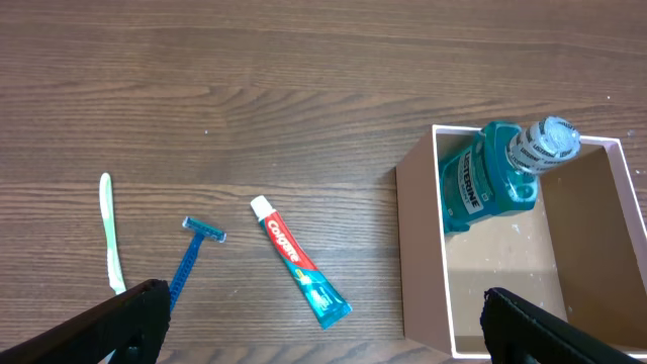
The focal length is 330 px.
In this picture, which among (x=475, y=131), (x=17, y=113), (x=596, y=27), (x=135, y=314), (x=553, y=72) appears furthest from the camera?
(x=596, y=27)

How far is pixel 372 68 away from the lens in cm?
42.1

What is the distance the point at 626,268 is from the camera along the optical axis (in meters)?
0.29

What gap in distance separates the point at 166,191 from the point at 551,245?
0.43 m

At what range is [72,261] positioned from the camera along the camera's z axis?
0.31 m

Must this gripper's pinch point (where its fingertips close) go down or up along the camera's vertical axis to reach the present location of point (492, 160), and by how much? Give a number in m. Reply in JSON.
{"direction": "up", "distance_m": 0.051}

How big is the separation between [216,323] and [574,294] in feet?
1.21

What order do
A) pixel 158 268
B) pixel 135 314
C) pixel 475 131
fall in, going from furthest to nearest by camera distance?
pixel 158 268, pixel 475 131, pixel 135 314

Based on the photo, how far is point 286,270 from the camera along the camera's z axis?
1.091 ft

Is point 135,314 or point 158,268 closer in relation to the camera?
point 135,314

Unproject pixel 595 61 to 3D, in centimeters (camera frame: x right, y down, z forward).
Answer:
(39.3, -17.7, 47.1)

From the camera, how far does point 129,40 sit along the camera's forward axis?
1.290 feet

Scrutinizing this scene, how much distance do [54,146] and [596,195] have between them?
55.9 centimetres

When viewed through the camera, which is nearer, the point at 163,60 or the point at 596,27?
the point at 163,60

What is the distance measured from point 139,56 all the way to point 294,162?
0.23 m

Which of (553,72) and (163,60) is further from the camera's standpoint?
(553,72)

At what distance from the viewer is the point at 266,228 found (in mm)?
323

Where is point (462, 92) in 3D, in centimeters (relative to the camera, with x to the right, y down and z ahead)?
(18.0, -11.8, 42.6)

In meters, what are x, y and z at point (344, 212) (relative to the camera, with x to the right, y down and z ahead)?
(0.021, 0.032, 0.358)

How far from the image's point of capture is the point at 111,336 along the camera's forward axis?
7.1 cm

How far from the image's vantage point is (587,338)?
0.212 ft

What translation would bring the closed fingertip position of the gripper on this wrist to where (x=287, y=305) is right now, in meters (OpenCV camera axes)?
(-0.035, 0.087, 0.227)

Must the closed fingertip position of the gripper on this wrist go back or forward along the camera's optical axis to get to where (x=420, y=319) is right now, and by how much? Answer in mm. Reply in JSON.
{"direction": "forward", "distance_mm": 192}

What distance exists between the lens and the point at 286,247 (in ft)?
1.05

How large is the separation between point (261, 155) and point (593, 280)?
1.195 ft

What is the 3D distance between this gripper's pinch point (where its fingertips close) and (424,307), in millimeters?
215

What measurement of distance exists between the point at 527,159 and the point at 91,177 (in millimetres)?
397
